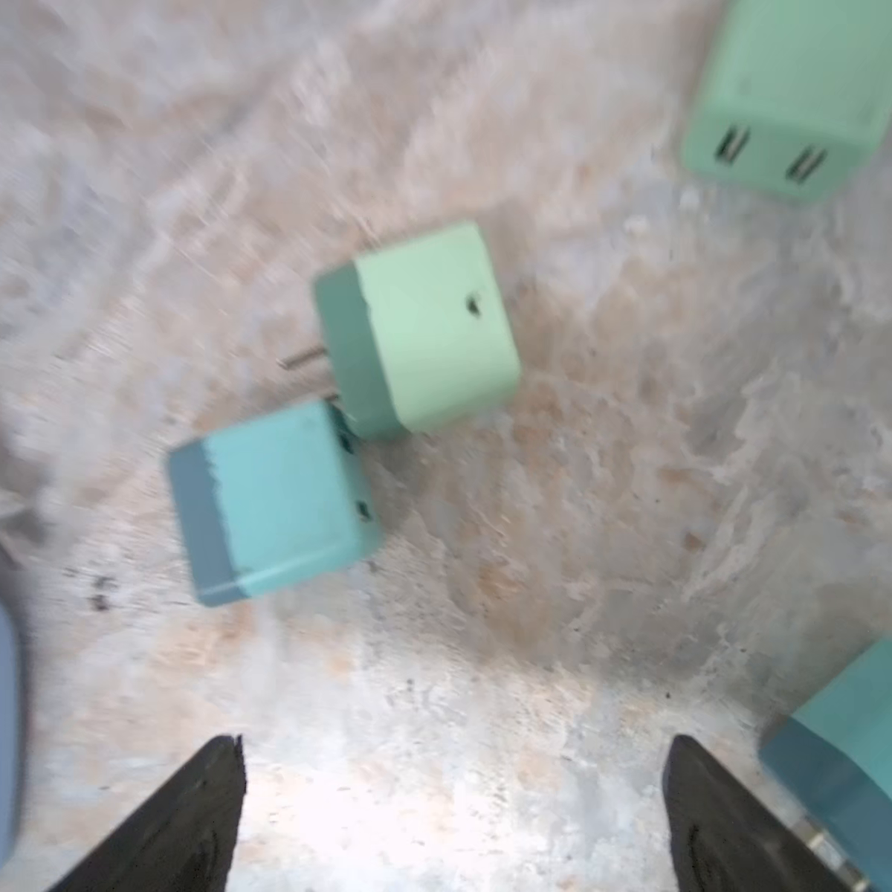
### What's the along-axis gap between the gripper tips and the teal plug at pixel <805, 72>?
Around 7.8 centimeters to go.

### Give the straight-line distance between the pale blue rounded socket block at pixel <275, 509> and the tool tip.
My estimate: 6.7 centimeters.

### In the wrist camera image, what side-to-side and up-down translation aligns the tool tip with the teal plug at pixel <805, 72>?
It needs 8.4 centimeters right and 11.4 centimeters up.

